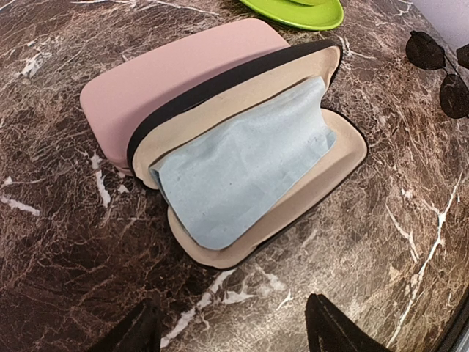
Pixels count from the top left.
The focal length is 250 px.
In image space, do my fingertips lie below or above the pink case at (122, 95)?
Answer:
below
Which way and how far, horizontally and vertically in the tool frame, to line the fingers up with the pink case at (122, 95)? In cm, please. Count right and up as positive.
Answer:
(-7, 8)
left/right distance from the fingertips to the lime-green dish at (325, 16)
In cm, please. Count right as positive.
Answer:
11
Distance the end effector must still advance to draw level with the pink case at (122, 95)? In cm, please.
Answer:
9
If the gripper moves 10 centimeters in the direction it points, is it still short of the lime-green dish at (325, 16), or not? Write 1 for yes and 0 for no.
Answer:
1
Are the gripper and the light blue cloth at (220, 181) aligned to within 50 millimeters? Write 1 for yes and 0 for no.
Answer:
1
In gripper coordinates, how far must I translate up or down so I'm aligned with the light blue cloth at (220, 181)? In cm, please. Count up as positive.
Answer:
2
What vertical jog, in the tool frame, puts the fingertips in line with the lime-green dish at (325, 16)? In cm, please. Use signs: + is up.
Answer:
16
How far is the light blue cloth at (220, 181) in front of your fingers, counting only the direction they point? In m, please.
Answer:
0.08
